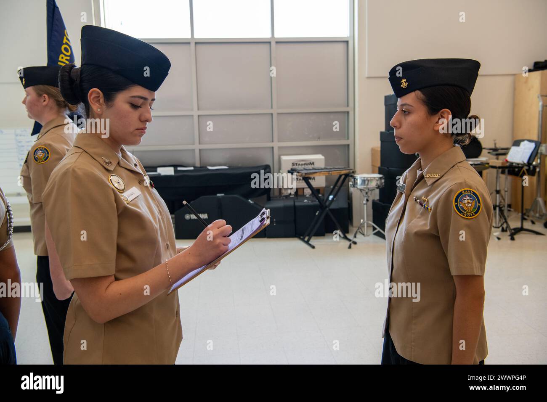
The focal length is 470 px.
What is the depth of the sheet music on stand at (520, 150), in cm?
589.5
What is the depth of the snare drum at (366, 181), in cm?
548.4
